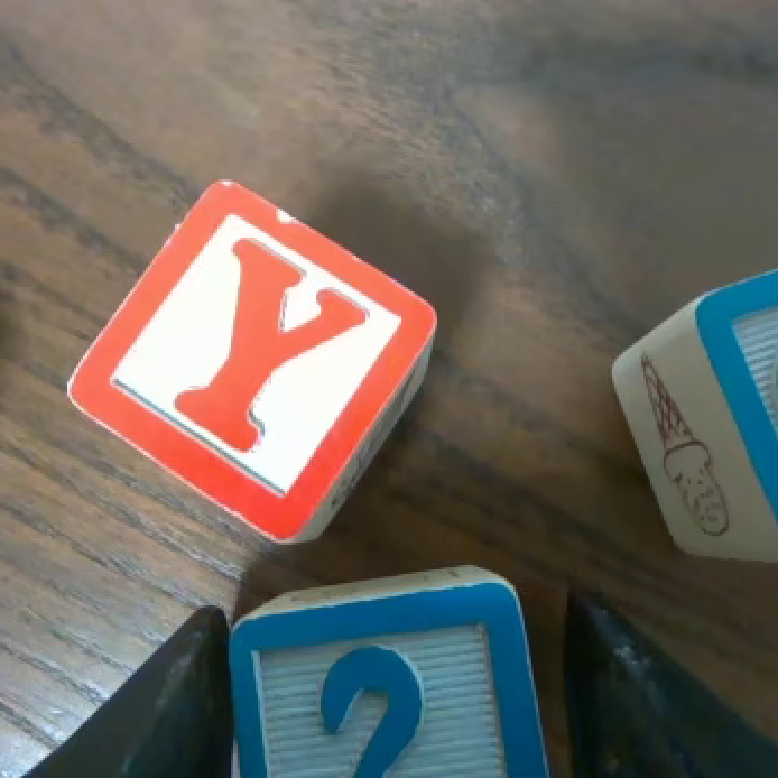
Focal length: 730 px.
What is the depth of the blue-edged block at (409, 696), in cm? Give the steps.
Real size ≈ 2.9 cm
Opposite edges: (237, 716), (533, 683)
Size in pixels = √((533 − 237)² + (716 − 683)²) = 298 px
Distance = focal length × real size / size in pixels = 730 × 2.9 / 298 = 7.1 cm
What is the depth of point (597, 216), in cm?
11.1
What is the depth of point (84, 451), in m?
0.105
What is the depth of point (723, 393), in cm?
7.6
